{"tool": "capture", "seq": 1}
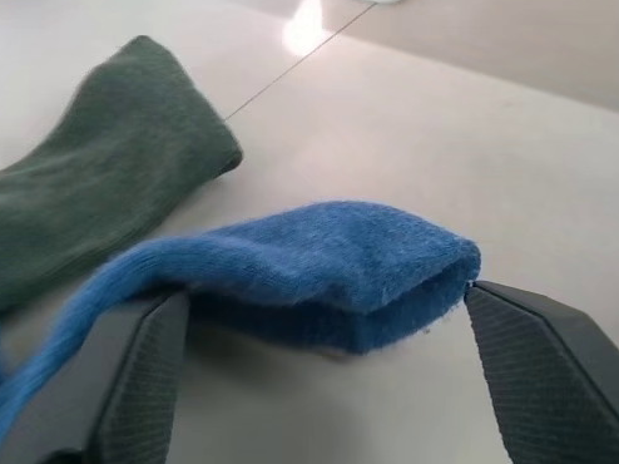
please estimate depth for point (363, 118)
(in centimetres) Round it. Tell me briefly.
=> Close to 24 centimetres.
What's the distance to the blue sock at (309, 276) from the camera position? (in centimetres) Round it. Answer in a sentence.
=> I'd say 11 centimetres.
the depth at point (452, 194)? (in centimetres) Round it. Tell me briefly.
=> 20 centimetres.
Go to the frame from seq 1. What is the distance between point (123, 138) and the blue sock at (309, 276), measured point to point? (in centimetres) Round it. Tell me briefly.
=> Somewhere around 13 centimetres.
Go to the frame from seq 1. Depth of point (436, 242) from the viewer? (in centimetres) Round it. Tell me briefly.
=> Depth: 12 centimetres.
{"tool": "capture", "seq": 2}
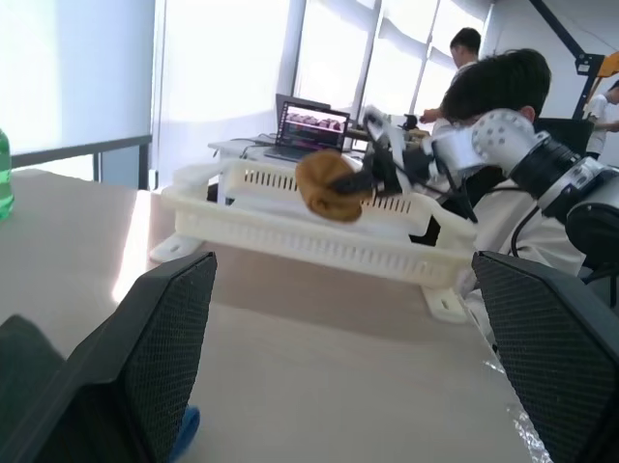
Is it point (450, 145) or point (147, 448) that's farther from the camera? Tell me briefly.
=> Point (450, 145), I'd say.
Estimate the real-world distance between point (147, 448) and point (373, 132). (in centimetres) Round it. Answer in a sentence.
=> It comes to 44 centimetres.
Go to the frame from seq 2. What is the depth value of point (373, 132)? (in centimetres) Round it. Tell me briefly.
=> Depth: 46 centimetres.
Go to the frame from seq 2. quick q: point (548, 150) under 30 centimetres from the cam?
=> No
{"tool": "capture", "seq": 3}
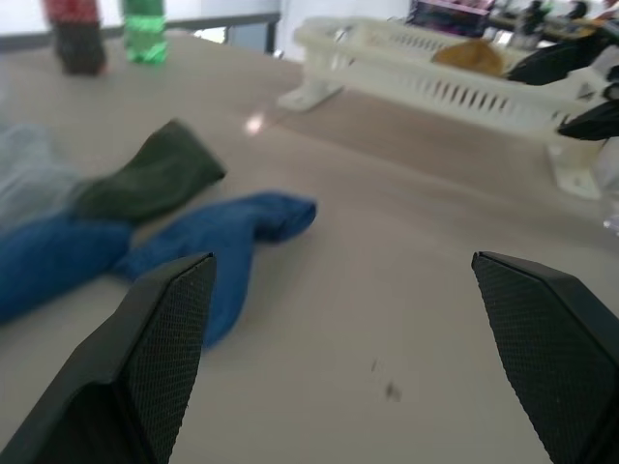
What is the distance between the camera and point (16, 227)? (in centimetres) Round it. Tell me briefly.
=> Depth: 22 centimetres.
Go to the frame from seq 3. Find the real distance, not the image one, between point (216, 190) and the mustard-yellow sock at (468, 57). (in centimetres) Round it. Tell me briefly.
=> About 30 centimetres, straight-line.
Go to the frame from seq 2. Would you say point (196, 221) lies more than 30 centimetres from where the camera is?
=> Yes
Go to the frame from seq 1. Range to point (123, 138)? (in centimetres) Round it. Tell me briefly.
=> Close to 20 centimetres.
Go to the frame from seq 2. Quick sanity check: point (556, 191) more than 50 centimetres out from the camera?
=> No
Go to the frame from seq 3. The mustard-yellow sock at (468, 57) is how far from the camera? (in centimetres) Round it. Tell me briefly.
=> 41 centimetres.
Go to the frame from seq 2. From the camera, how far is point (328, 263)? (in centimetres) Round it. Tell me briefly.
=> Approximately 43 centimetres.
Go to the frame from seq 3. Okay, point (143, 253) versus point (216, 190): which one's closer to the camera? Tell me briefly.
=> Point (143, 253), I think.
